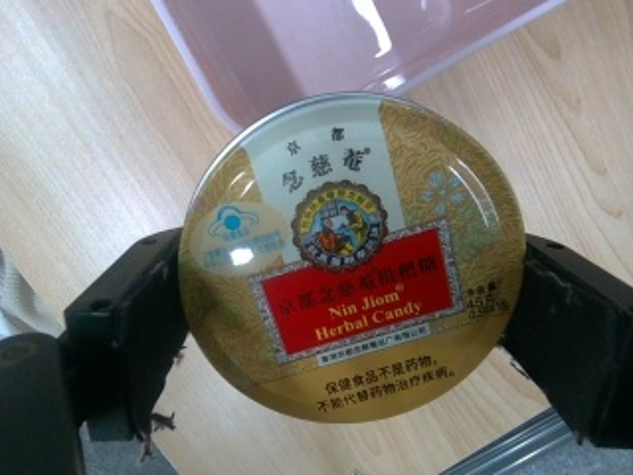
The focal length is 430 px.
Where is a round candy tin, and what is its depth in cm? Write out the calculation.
Position in the image: (351, 252)
Edge pixels: (180, 257), (521, 257)
Span in the image = 521 − 180 = 341 px
True span ≈ 6.6 cm
Depth = focal length × true span ÷ span in the image = 430 × 6.6 ÷ 341 = 8.3 cm
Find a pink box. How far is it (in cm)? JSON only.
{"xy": [273, 52], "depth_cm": 24.4}
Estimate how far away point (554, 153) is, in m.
0.280
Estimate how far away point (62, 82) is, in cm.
23.7
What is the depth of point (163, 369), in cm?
8.3
